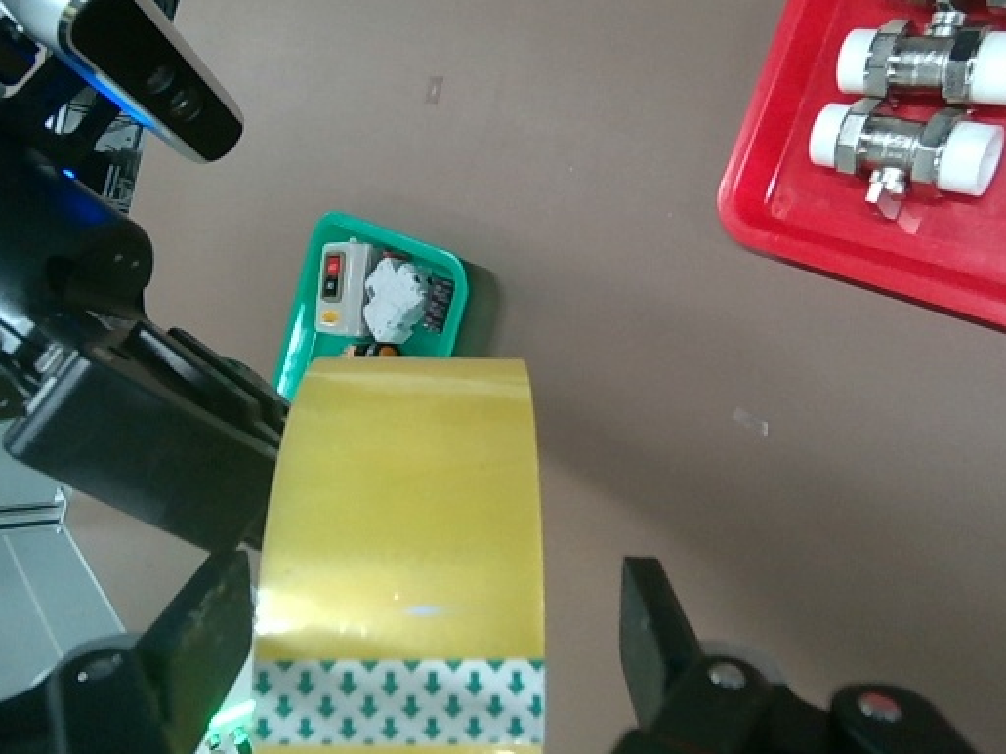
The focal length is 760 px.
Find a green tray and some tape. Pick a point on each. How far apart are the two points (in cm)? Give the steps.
Green tray: at (305, 342), depth ≈ 90.0 cm
Tape: at (401, 557), depth ≈ 16.0 cm
Difference in the image plane ≈ 20.2 cm
Depth difference = 90.0 − 16.0 = 74.0 cm
Total distance = √(difference in the image plane² + depth difference²) = √(20.2² + 74.0²) = 76.7 cm
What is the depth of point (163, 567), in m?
1.116
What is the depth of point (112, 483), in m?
0.212
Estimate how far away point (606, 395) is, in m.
0.632
